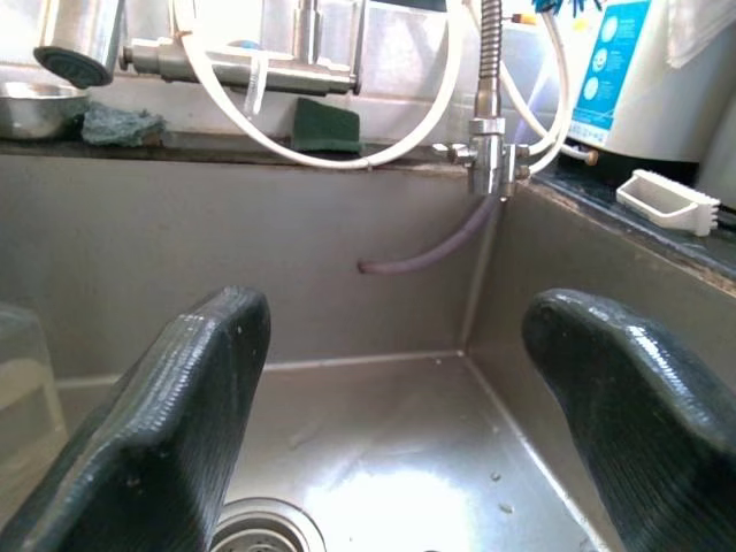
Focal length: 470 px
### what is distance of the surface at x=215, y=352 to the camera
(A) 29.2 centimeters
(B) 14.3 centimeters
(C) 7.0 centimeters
C

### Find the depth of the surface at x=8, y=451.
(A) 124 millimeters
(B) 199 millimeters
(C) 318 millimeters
C

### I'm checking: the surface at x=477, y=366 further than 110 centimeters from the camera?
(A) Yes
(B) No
B

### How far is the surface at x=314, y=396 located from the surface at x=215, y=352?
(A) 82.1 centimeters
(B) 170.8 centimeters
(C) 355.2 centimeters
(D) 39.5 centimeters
D

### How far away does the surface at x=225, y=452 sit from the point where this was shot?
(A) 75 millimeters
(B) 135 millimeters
A

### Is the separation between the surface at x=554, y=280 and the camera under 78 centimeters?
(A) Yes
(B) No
A

